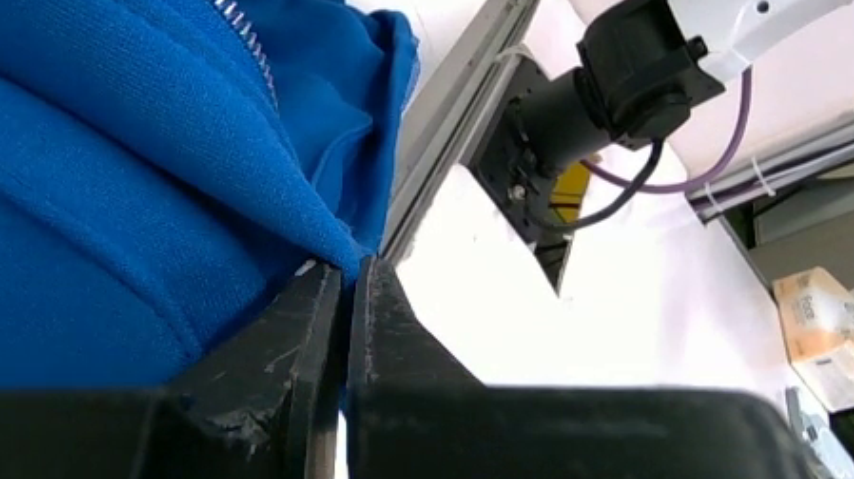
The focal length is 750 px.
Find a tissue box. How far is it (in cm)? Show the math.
Position in the image: (834, 356)
Edge pixels: (806, 272), (849, 408)
Apparent size = √((849 - 806)² + (408 - 272)²) = 143 px
Physical size ≈ 16.8 cm
Distance = focal length · physical size / apparent size = 750 · 16.8 / 143 = 88.1 cm
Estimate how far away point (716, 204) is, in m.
0.847
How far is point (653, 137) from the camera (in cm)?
51.8
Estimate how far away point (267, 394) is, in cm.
7.9
